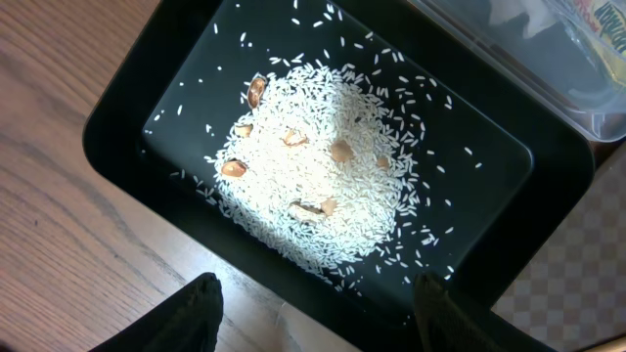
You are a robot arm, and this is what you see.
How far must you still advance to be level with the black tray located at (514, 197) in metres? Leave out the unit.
0.130
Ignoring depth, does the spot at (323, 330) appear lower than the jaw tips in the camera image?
Yes
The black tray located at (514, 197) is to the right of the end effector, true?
Yes
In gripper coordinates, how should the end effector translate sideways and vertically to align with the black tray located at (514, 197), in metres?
0.145 to the right; 0.042 down
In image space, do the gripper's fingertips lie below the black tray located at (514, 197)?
Yes
